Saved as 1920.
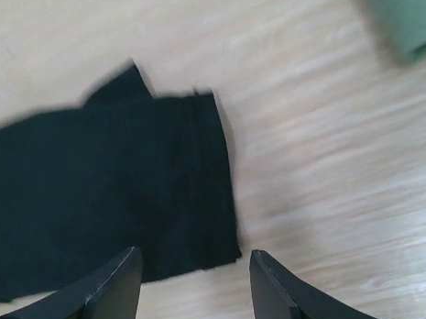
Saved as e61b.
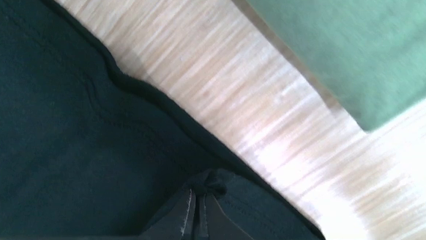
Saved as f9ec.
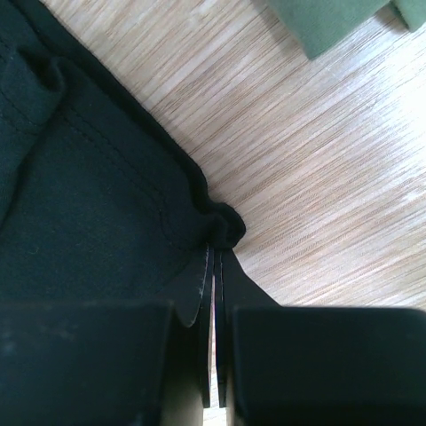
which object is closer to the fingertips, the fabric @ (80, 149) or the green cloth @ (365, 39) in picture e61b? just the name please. the fabric
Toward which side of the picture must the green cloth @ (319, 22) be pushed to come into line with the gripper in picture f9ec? left
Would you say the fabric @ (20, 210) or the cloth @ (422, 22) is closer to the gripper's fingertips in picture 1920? the cloth
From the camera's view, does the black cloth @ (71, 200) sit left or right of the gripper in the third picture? left
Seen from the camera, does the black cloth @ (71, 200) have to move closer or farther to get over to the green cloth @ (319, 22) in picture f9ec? closer
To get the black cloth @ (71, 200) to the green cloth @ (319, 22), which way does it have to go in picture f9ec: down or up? up
